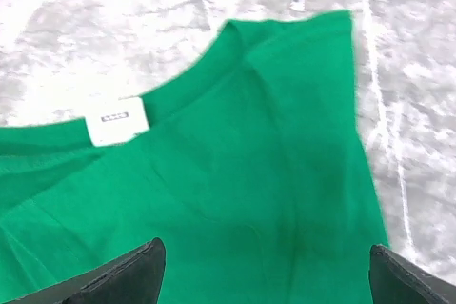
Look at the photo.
> Q: lateral offset of the small white neck label from the end effector's fingertips. Give it in cm.
left 8.7
> How far forward of the tool tip is the small white neck label, along the tool axis, in cm?
8.9
> How much reach is still needed along the approach axis to get level with the bright green cotton t-shirt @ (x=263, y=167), in cm?
8.2
> sideways offset the bright green cotton t-shirt vs gripper
Give it in cm.
left 0.6
